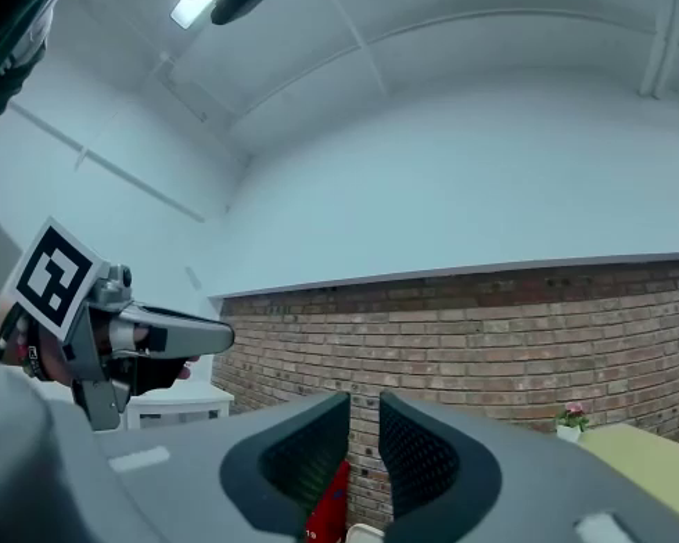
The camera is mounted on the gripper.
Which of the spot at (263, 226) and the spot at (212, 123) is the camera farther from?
spot at (212, 123)
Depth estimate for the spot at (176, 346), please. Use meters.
0.15
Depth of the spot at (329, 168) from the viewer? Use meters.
1.42
